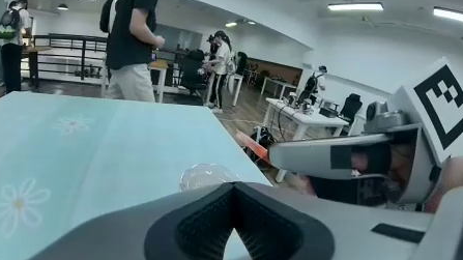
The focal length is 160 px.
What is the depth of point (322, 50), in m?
4.000
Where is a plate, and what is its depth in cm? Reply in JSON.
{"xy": [206, 176], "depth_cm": 39.2}
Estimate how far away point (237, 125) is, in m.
2.627
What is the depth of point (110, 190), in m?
0.274
